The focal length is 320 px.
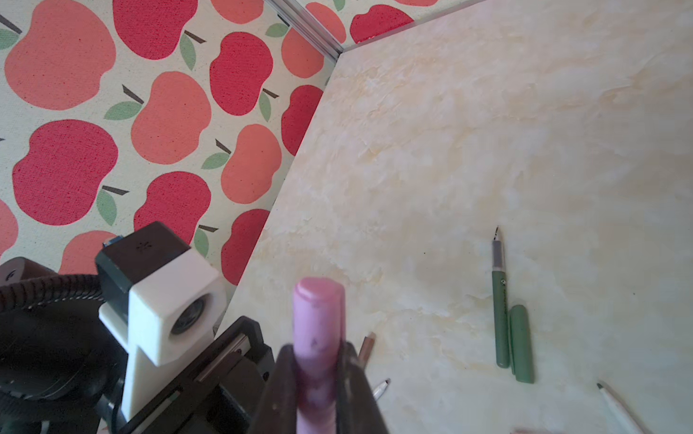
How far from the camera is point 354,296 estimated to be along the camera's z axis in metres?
0.47

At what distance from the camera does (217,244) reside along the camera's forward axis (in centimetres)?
73.9

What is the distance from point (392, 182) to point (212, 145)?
0.43 metres

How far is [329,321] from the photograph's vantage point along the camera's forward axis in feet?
0.27

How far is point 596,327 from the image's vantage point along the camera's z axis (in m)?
0.29

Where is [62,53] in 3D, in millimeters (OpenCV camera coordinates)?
(-508, -271, 491)

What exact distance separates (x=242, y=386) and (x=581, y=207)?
320 mm

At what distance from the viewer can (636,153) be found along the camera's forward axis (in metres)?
0.30

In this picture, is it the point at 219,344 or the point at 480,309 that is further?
the point at 480,309

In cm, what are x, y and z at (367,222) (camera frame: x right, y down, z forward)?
(2.9, 0.6, 50.3)

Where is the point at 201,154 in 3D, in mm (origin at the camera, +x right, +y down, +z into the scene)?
(-327, -132, 674)

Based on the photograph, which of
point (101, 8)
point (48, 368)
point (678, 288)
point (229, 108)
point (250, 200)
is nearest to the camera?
point (48, 368)

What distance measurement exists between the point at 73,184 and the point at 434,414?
669 millimetres

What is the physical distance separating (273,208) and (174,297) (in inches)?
24.59

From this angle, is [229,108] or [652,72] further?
[229,108]

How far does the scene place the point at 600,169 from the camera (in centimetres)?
31.7

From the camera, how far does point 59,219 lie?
1.779 ft

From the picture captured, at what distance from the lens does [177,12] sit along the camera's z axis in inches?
23.31

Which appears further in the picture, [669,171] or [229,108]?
[229,108]

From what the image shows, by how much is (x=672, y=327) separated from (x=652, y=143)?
0.463 ft

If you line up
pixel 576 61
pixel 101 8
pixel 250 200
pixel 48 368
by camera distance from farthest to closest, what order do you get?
pixel 250 200 → pixel 101 8 → pixel 576 61 → pixel 48 368

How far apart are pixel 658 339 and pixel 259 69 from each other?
75.7 cm

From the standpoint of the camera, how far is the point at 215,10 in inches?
25.09
